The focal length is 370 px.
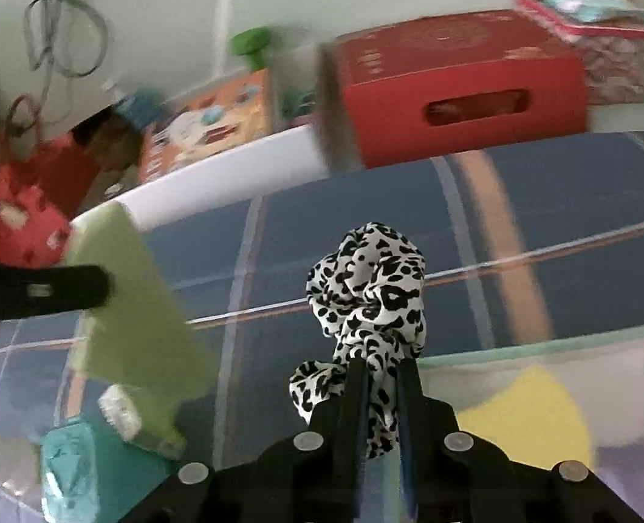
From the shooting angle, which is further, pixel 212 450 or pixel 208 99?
pixel 208 99

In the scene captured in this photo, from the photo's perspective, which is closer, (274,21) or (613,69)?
(613,69)

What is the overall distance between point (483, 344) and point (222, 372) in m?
0.201

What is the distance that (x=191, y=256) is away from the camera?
38.6 cm

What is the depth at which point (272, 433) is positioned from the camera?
0.241 m

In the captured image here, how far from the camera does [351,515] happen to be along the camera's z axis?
0.208 ft

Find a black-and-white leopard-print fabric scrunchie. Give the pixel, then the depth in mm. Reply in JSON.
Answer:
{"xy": [371, 287], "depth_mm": 140}

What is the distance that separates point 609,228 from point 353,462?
0.292 meters

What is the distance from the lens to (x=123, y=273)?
16.1 cm

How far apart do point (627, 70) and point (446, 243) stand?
0.491m

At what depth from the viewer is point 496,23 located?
46.3 centimetres

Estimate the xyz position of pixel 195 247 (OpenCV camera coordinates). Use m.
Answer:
(-0.139, -0.016, 0.393)

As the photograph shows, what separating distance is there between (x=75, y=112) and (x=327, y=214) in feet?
2.251

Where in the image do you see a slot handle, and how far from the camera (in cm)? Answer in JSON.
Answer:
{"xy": [478, 108], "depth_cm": 41.4}

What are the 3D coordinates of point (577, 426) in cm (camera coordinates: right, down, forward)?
(13.1, 8.8, 14.8)

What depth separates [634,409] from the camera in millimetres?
156

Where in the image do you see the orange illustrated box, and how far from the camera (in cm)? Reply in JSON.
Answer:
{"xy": [216, 126], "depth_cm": 50.2}

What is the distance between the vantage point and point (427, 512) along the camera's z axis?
0.202ft

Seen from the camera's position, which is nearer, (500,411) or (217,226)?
(500,411)

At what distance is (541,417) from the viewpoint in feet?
0.524
